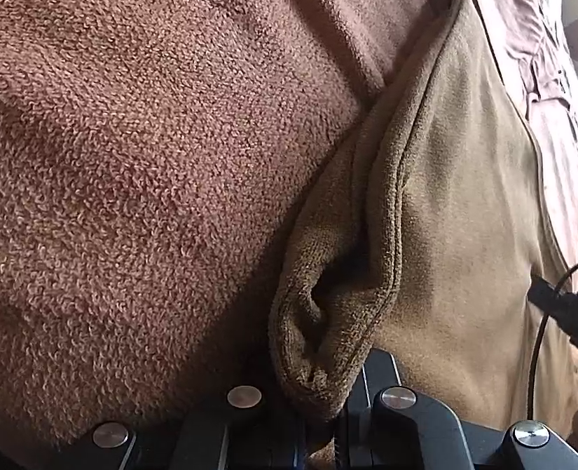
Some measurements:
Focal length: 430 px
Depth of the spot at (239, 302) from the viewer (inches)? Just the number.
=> 4
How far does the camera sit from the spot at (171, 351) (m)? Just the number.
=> 0.09
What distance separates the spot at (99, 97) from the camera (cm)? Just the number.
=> 8
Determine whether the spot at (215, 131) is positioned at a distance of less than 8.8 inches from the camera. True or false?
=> true
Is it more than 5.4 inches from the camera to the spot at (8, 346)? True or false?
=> false
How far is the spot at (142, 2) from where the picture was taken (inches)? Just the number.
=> 4
